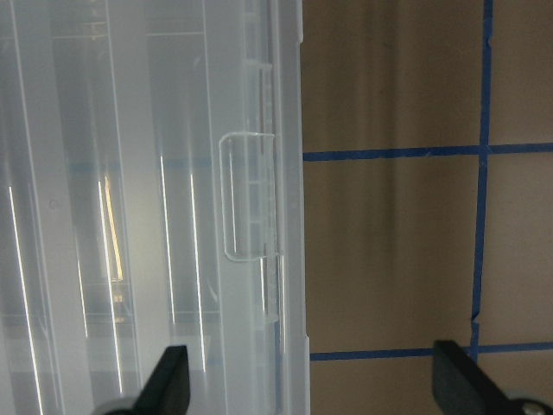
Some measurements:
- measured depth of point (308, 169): 0.450 m
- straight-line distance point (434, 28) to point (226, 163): 0.265 m
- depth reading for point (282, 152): 0.278 m
